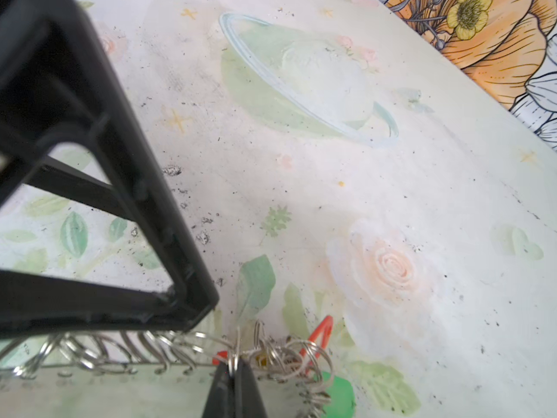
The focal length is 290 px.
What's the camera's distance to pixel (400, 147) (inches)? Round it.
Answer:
Looks like 14 in.
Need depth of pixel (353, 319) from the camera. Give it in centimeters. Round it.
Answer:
Pixel (353, 319) sits about 24 cm away.
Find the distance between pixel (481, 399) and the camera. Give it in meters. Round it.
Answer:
Maybe 0.25 m.
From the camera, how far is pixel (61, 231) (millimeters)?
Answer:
It's about 203 mm away.
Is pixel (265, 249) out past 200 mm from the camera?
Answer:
yes
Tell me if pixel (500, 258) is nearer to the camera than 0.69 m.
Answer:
yes
